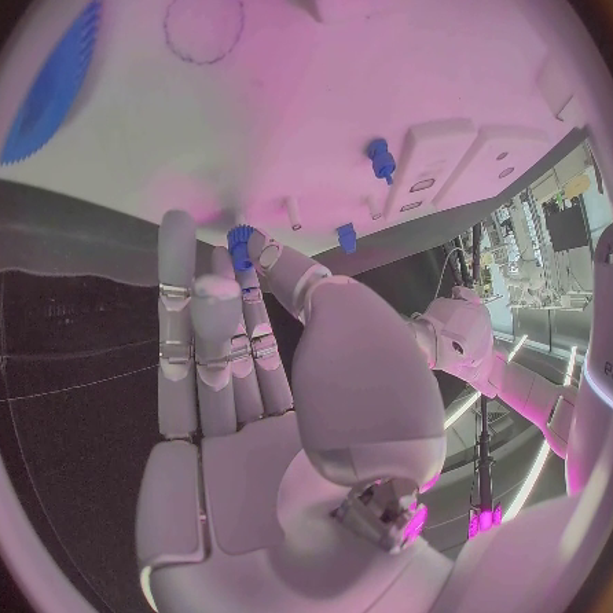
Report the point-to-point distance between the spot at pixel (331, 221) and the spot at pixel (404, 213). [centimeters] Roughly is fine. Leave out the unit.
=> 9
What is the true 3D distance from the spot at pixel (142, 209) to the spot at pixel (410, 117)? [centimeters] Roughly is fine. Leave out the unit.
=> 16
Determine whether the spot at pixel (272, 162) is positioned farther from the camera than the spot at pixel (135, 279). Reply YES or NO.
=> NO.
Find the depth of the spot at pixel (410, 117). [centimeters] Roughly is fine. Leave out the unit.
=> 7
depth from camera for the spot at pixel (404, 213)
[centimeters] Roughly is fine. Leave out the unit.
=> 19
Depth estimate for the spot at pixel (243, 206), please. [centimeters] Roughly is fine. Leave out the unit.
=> 12
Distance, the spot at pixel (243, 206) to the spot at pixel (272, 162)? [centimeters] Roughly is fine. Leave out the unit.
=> 4
